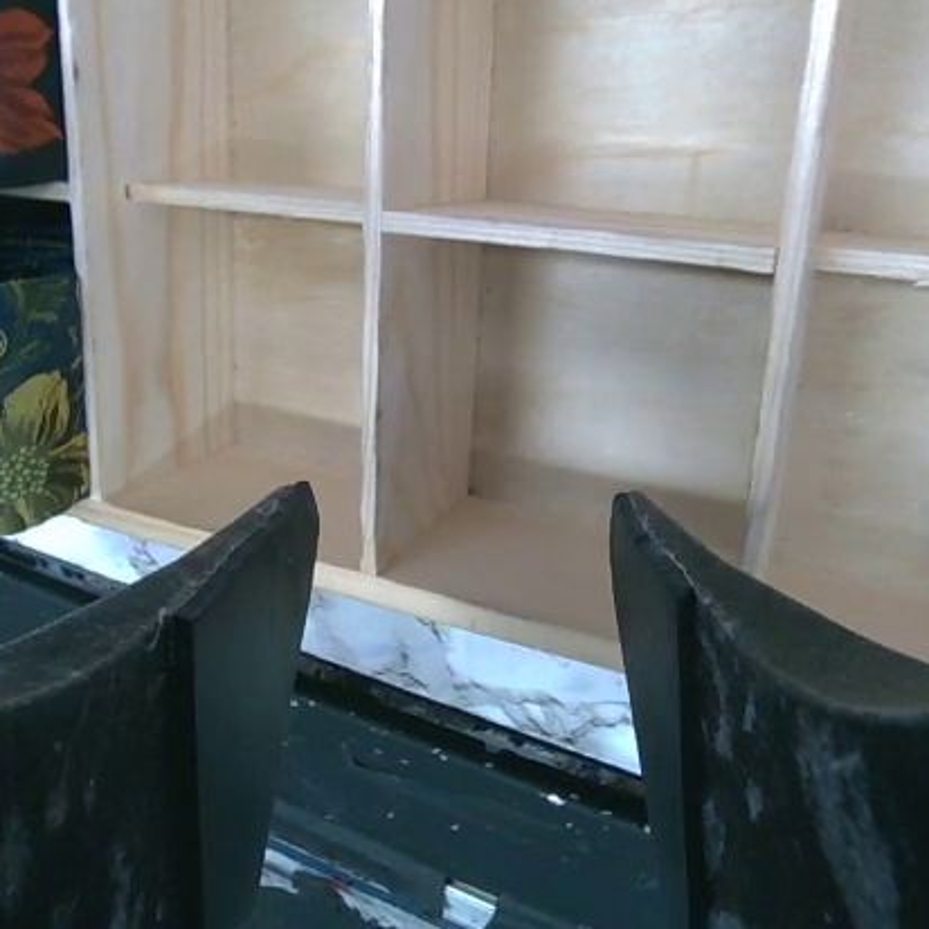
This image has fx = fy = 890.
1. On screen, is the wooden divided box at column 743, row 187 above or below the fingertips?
In the image, the wooden divided box at column 743, row 187 is above the fingertips.
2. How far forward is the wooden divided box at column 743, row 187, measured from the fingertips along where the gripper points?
0.075 m along the approach axis.
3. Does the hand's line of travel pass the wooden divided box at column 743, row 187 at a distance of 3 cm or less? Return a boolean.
False
